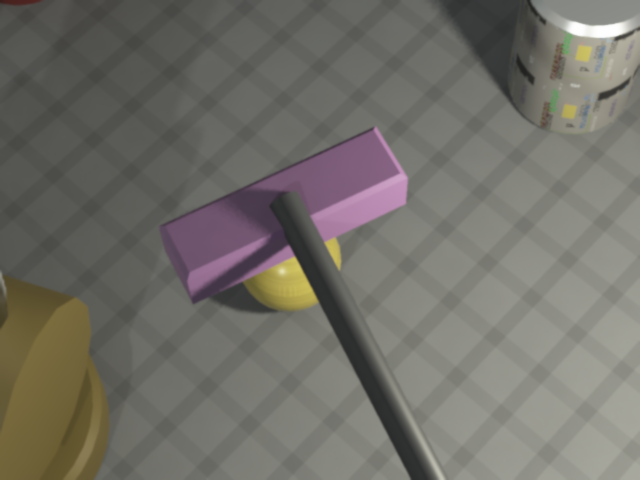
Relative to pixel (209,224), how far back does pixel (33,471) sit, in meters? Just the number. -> 0.183
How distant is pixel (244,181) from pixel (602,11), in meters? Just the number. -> 0.230
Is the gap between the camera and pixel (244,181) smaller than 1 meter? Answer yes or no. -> yes
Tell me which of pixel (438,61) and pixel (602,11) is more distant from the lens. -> pixel (438,61)
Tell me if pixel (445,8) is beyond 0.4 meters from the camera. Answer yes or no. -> yes
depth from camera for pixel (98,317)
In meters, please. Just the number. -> 0.832
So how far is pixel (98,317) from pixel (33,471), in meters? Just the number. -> 0.134
